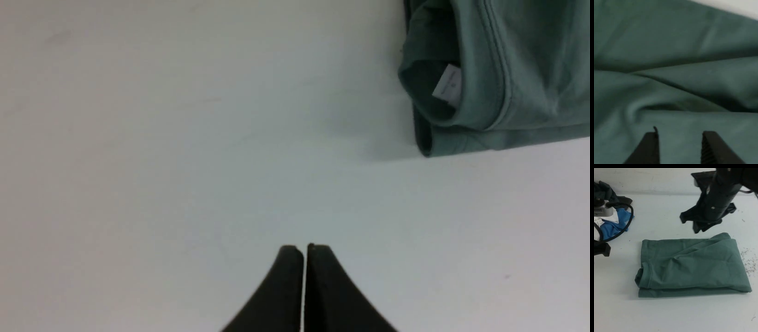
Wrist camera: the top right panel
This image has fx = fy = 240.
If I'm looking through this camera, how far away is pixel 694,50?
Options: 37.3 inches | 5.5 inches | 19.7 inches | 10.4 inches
10.4 inches
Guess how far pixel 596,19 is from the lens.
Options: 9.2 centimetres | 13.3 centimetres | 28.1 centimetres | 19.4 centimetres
28.1 centimetres
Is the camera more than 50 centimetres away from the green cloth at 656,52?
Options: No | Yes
No
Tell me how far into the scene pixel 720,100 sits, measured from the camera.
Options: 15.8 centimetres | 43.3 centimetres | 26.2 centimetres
26.2 centimetres
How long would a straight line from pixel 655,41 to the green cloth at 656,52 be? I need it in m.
0.013 metres
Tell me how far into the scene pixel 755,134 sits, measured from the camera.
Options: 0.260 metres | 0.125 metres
0.260 metres
